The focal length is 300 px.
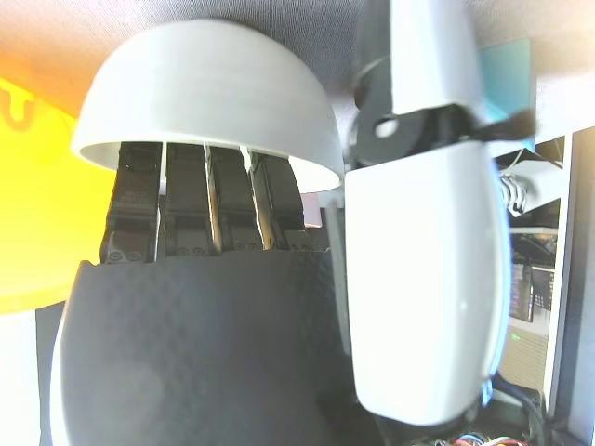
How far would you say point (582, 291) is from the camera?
366 mm

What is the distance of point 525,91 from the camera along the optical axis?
4.57 inches

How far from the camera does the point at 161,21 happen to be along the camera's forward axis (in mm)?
123

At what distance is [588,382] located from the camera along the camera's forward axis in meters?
0.347
